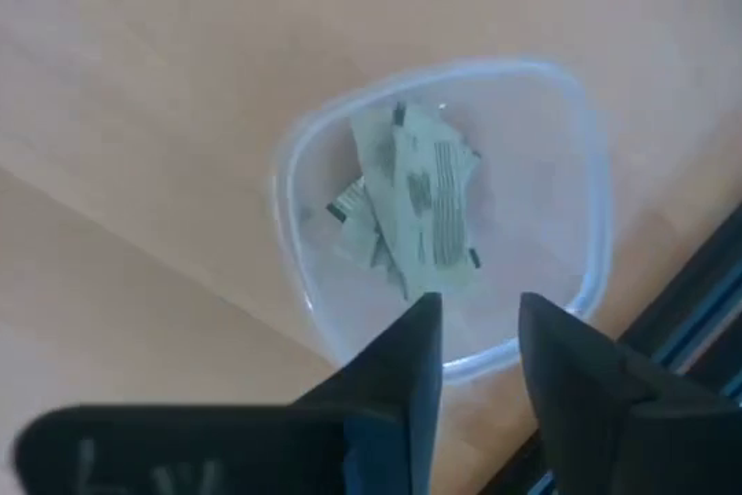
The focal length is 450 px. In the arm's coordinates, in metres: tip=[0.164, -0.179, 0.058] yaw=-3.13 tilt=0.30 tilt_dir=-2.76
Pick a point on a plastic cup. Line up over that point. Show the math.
Plastic cup: pixel (511, 102)
Spot straight below the gripper: (425, 268)
Gap right in the image ≈ 0.038 m
Gap up in the image ≈ 0.055 m
Image right, in the arm's axes = (cos(yaw), sin(yaw)) = (cos(-3.13), sin(-3.13)) = (-1.000, -0.012)
Image up, in the arm's axes = (-sin(yaw), cos(yaw)) = (0.012, -1.000)
Move = gap right × image right + gap up × image up = 0.038 × (-1.000, -0.012) + 0.055 × (0.012, -1.000) = (-0.037, -0.055) m
Target = tip + move = (0.164, -0.179) + (-0.037, -0.055) = (0.127, -0.234) m
Distance to move = √((-0.037)² + (-0.055)²) = 0.066 m
Lined up before moving (within 0.02 m)? 0.066 ≥ 0.02, so no
